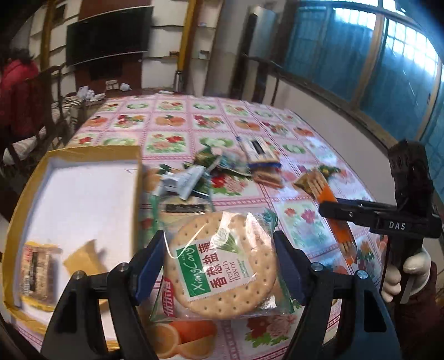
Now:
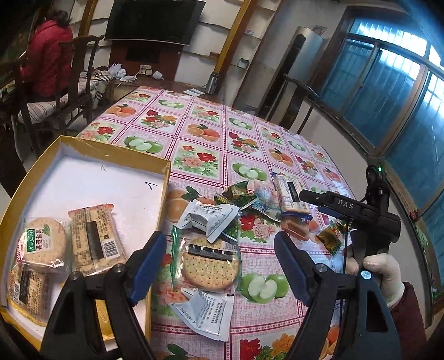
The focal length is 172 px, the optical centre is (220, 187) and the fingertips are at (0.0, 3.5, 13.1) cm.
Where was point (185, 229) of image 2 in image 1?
[161, 196]
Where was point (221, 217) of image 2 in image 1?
[189, 177]
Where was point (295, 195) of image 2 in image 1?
[259, 149]
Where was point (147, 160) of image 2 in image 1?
[121, 150]
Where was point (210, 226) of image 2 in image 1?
[180, 185]
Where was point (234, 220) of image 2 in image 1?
[203, 178]
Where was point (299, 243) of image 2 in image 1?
[276, 192]
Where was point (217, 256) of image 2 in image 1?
[191, 209]
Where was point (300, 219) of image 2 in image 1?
[269, 169]
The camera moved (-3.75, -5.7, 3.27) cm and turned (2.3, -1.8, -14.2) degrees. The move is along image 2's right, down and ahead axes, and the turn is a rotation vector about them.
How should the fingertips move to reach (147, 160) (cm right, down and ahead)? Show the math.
In image 1: (121, 150)
Lens distortion: too large to triangulate
Estimated depth ≈ 25.5 cm
Right of the camera ≈ -11.7 cm
Down from the camera ≈ -4.3 cm
From the fingertips = (right, down, depth) − fingertips = (-11.7, -4.3, 25.5) − (0.0, 3.5, 13.1) = (-11.7, -7.8, 12.4) cm
Between the fingers? no
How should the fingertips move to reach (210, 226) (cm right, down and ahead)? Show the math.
In image 1: (180, 185)
Lens distortion: small
Without the rotation = (180, 185) rotated by (-2.3, 1.8, 14.2) degrees = (186, 183)
Disparity in y = 183 − 226 = -43 px
Pixels from centre = 183 − 187 = -4 px
Depth = (focal length × move down − pixels from centre × move ahead) ÷ disparity = (172 × (-5.7) − (-4) × 3.27) ÷ (-43) = (-980.4 − (-13.08)) ÷ (-43) = -967.32 ÷ (-43) = 22.5 cm
Right of the camera = (x − centre x) × depth ÷ focal length = (210 − 220) × 22.5 ÷ 172 = -1.3 cm
Down from the camera = (y − centre y) × depth ÷ focal length = (226 − 187) × 22.5 ÷ 172 = 5.1 cm
From the fingertips = (right, down, depth) − fingertips = (-1.3, 5.1, 22.5) − (0.0, 3.5, 13.1) = (-1.3, 1.6, 9.4) cm
Between the fingers? no
